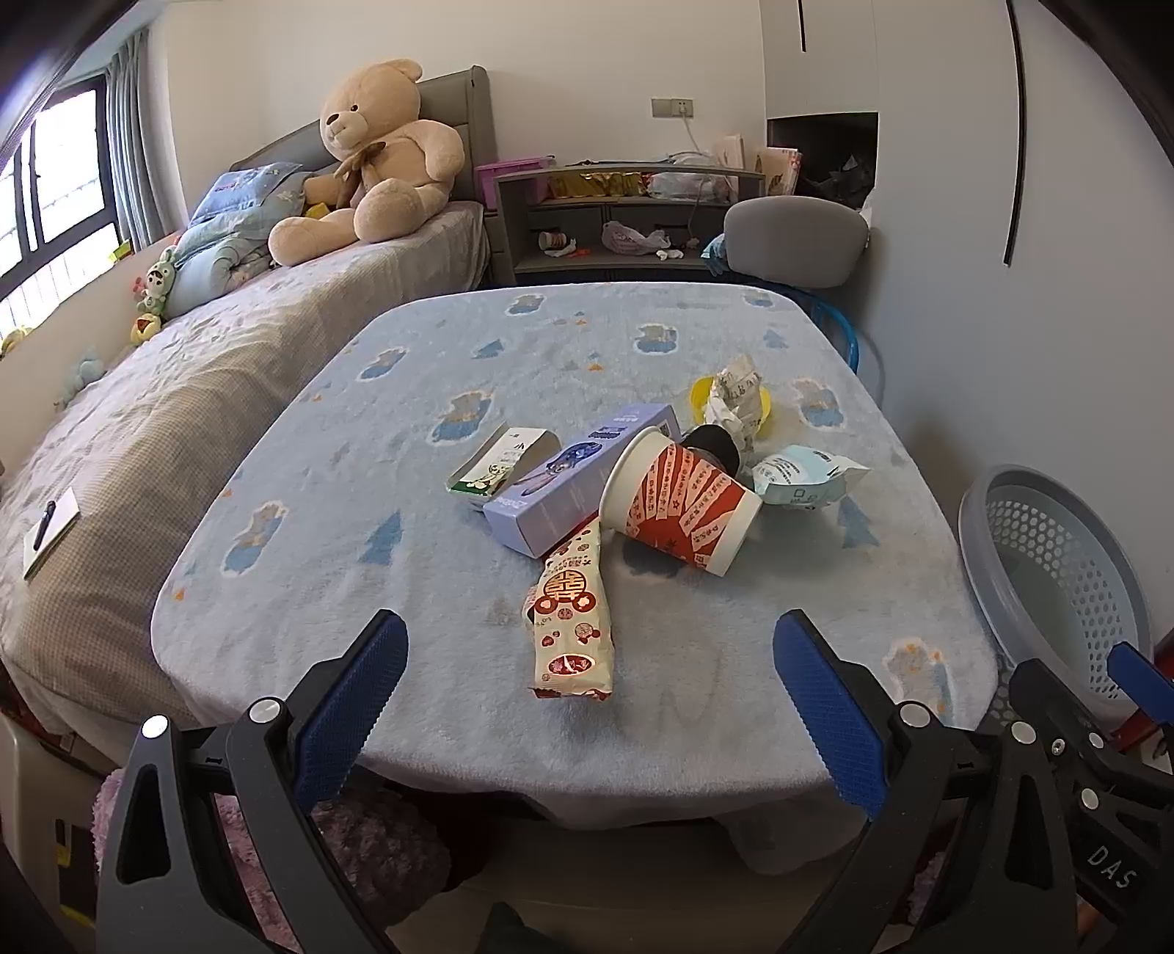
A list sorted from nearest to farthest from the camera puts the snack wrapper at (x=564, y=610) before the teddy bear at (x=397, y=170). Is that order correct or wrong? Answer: correct
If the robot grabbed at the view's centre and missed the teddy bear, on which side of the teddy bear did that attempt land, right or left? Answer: right
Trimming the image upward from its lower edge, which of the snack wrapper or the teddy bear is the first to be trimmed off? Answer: the snack wrapper
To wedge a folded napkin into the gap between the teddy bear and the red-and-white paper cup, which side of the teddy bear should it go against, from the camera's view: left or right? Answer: right
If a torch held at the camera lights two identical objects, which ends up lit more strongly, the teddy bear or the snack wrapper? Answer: the snack wrapper
